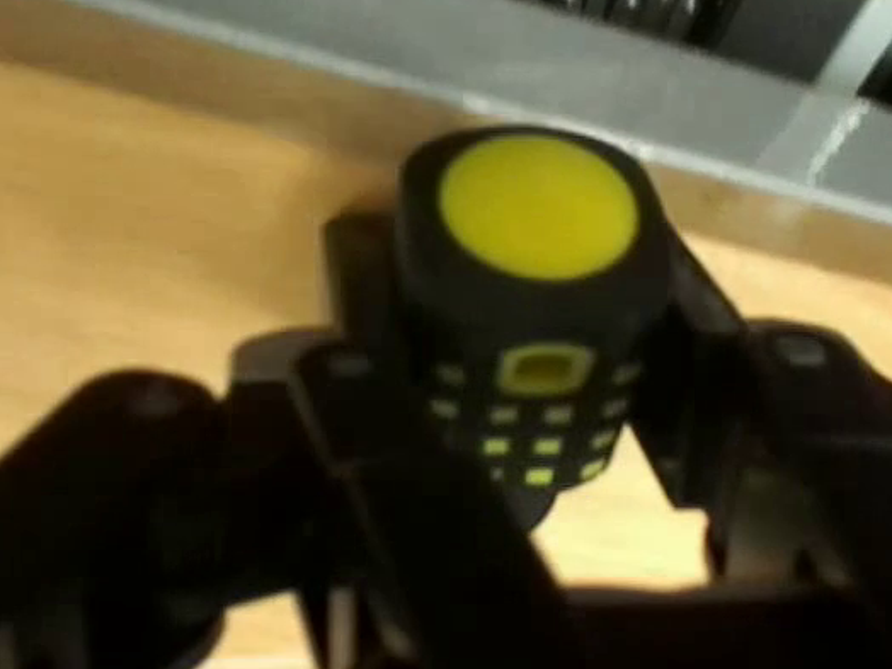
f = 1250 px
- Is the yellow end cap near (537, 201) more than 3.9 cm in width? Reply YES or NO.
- NO
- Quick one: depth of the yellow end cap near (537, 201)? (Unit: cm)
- 14.2 cm
